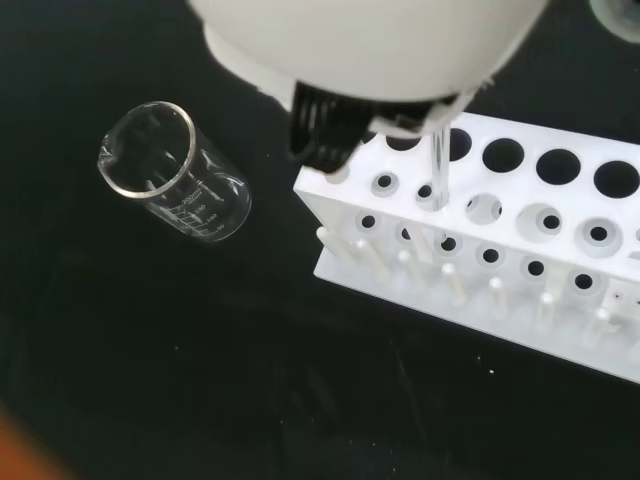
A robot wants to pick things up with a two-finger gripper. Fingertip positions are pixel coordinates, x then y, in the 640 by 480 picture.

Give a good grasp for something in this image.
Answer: [[124, 215], [211, 117]]

